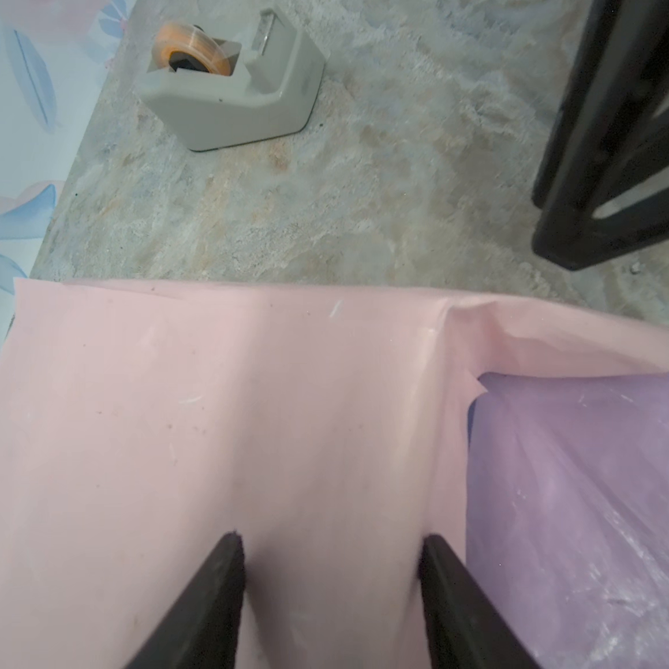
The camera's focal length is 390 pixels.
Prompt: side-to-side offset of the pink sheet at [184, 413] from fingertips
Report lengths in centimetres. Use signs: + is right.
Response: -4.7

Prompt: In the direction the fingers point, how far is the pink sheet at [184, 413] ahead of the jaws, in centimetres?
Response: 3.9

